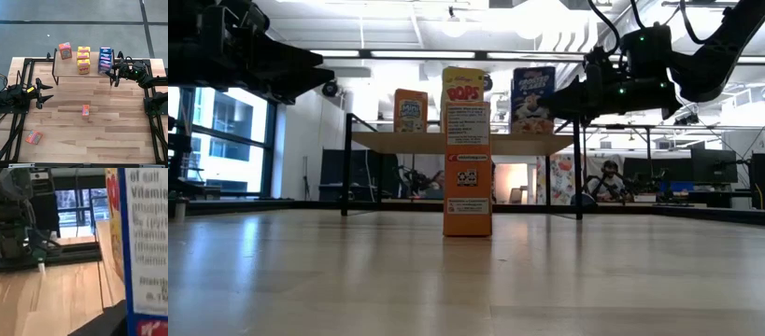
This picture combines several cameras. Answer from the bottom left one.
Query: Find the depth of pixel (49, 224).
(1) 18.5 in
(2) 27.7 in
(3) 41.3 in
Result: 3
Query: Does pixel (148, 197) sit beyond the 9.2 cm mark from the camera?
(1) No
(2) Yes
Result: 1
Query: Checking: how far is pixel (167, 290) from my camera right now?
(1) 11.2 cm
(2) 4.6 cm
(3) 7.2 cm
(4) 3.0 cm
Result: 3
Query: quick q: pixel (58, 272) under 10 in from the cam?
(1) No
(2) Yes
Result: 1
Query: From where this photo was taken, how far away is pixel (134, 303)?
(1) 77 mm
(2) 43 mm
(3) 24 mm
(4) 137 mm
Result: 1
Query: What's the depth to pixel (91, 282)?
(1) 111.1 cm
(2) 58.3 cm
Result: 2
